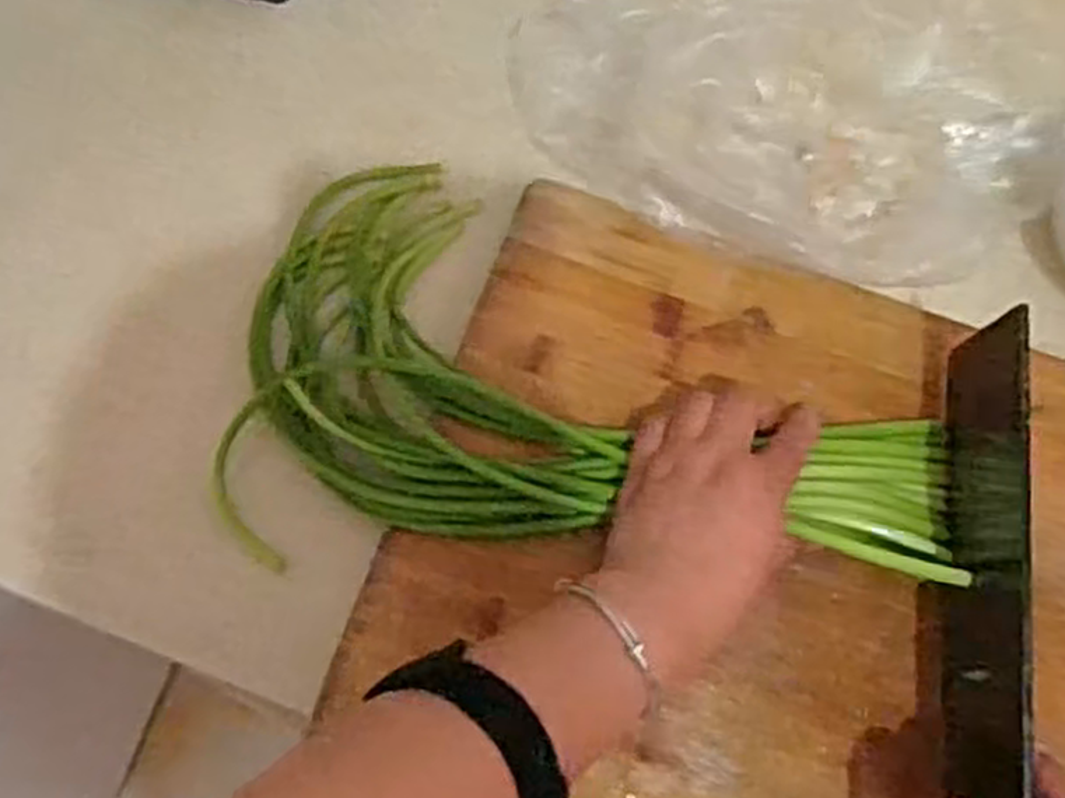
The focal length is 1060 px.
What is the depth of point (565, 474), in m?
0.517
